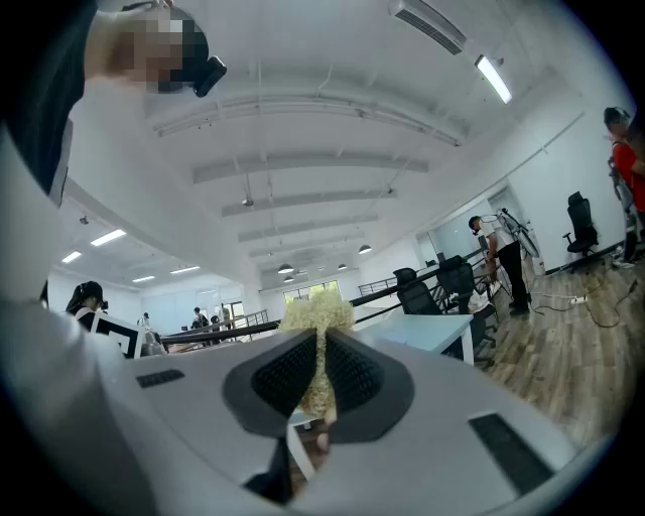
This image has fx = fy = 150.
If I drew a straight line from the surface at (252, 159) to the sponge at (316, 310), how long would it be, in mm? 3109 millimetres.
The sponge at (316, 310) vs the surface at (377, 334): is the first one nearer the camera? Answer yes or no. Yes.
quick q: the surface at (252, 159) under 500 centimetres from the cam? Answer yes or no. Yes.
